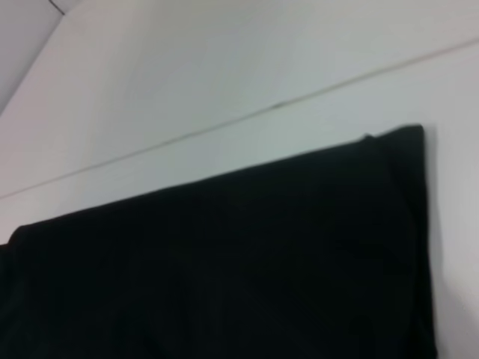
Q1. Camera distance of pixel (465, 209)? Round it.
A1. 26 centimeters

Q2. Would the shirt at (224, 276) be farther from the viewpoint than pixel (121, 45)? (Y/N)
A2. N

Q3. If you measured from the camera, would pixel (185, 268) or pixel (149, 179) be closer?
A3. Pixel (185, 268)

Q4. Which is at less depth: pixel (125, 149) or pixel (442, 282)?
A4. Pixel (442, 282)

